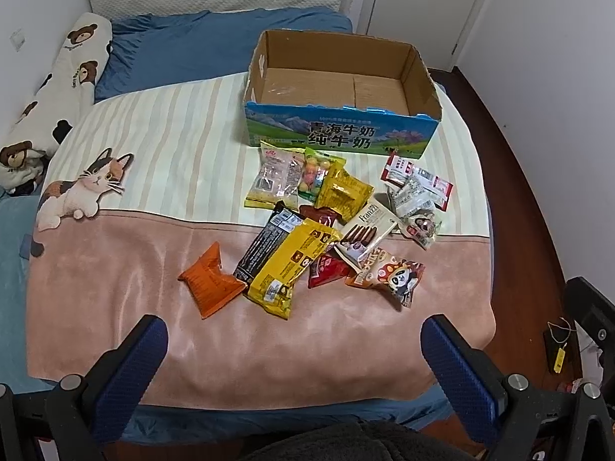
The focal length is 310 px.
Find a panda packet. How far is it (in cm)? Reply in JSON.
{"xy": [385, 271], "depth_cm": 46.7}
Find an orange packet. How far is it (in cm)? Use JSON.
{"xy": [212, 289], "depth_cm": 44.1}
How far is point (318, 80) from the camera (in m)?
0.611
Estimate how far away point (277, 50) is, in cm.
58.8
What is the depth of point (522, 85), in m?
1.327
